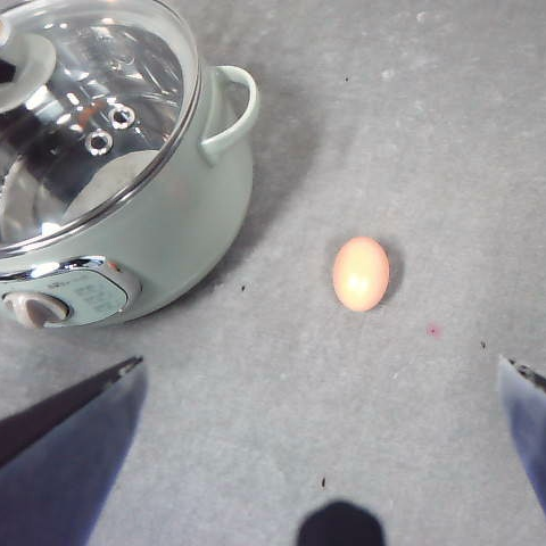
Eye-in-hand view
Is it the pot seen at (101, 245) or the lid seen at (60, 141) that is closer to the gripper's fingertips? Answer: the pot
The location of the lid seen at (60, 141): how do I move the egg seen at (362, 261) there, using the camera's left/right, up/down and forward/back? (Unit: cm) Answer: left: 26.1 centimeters; up: 10.6 centimeters; forward: 7.5 centimeters
